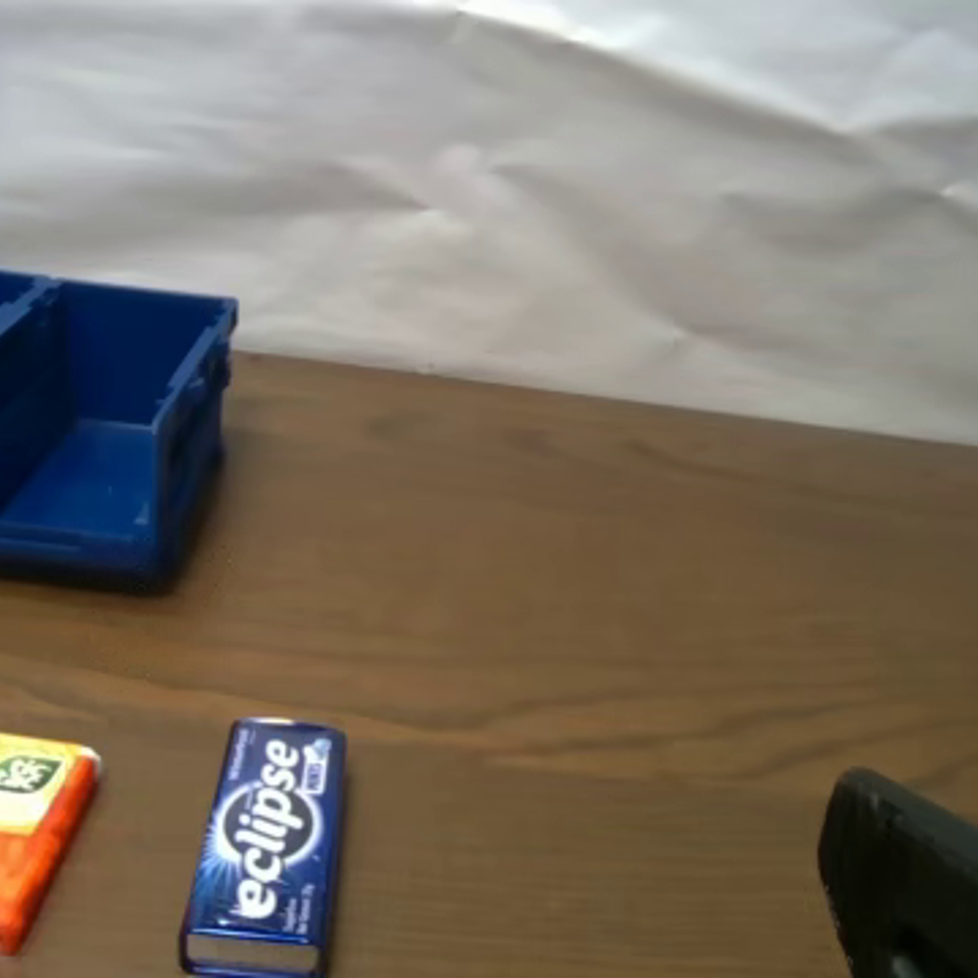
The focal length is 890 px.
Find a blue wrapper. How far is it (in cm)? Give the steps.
Pixel: (254, 935)
Edge pixels: (205, 842), (337, 858)
Span in the image = √((337 - 205)² + (858 - 842)²) = 133 px
Real span ≈ 3.7 cm
Depth = focal length · real span / span in the image = 890 · 3.7 / 133 = 24.8 cm
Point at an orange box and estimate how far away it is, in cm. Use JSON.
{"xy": [47, 775], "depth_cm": 26.8}
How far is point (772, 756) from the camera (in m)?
0.344
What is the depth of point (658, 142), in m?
0.528
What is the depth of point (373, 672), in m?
0.358
